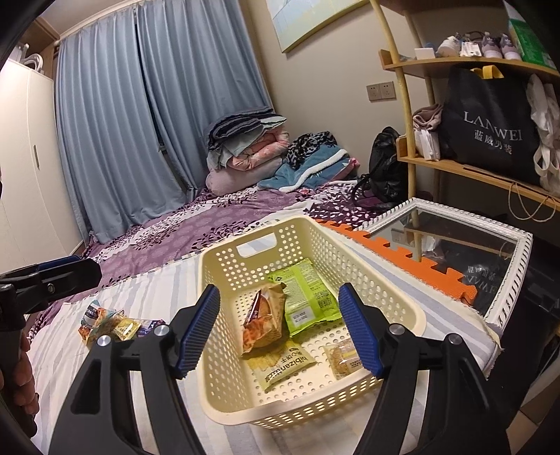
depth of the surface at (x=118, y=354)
5.8 cm.
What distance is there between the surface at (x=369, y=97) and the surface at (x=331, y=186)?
Roughly 54.0 cm.
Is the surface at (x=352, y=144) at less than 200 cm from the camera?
yes
